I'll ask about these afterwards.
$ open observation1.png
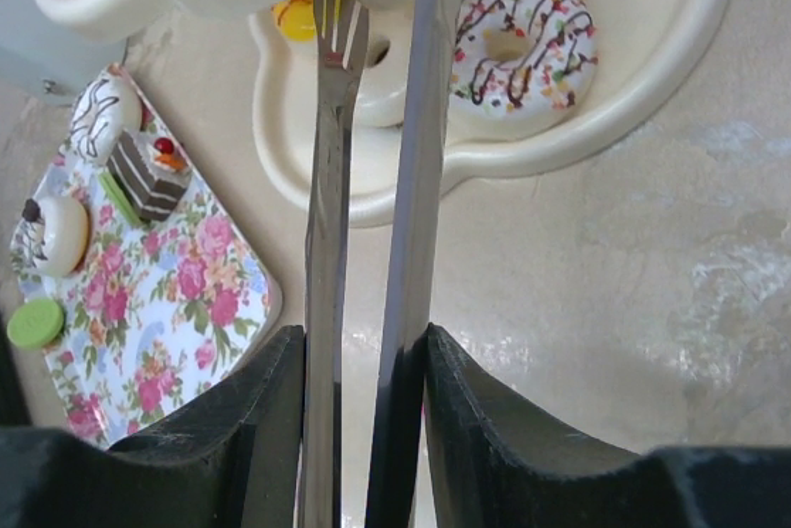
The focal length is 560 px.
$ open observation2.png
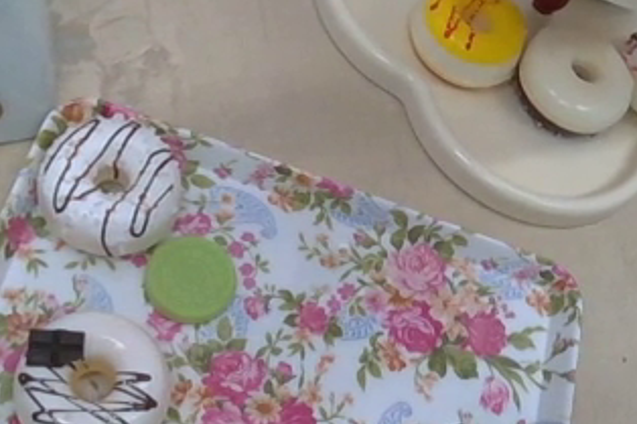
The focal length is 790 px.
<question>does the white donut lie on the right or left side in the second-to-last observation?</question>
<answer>right</answer>
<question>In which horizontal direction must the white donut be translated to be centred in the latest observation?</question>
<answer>right</answer>
